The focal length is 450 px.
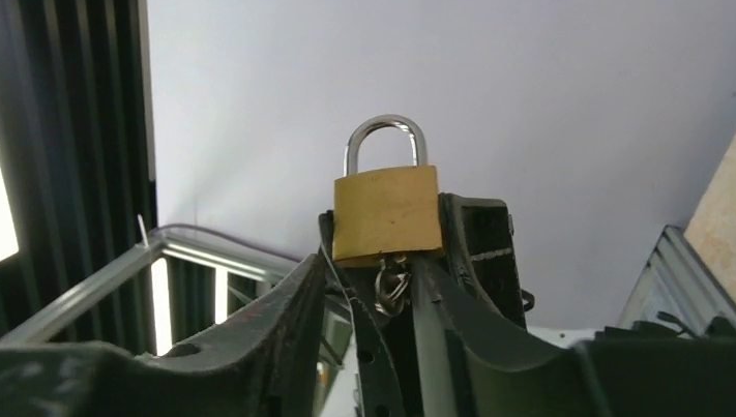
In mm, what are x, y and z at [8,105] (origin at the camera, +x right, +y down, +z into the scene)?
(-1317, -380, 1663)

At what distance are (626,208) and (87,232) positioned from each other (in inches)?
91.85

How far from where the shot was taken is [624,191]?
0.684 meters

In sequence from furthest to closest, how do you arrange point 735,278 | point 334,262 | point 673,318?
1. point 673,318
2. point 735,278
3. point 334,262

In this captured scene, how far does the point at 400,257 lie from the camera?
0.486 ft

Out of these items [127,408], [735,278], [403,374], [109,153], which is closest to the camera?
[127,408]

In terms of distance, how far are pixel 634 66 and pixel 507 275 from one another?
558 mm

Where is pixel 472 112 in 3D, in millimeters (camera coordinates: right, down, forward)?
(165, -151, 695)

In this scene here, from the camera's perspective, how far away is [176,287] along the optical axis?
3.194 m

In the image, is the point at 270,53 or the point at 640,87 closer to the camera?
the point at 640,87

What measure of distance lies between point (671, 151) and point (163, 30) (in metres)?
0.843

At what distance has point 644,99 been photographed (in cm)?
62.3

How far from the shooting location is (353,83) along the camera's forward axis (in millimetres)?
726

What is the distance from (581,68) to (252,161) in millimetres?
576

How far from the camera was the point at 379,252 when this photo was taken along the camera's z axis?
145 mm

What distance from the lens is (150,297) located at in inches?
117.31

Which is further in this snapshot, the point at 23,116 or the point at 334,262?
the point at 23,116

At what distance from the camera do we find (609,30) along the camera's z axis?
599 mm

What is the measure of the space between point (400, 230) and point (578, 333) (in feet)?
2.604

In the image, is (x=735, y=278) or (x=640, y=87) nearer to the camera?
(x=735, y=278)

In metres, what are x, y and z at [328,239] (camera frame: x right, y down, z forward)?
(-0.013, 0.011, 0.156)

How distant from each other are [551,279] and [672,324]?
0.202m

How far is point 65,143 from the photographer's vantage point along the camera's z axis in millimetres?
1918
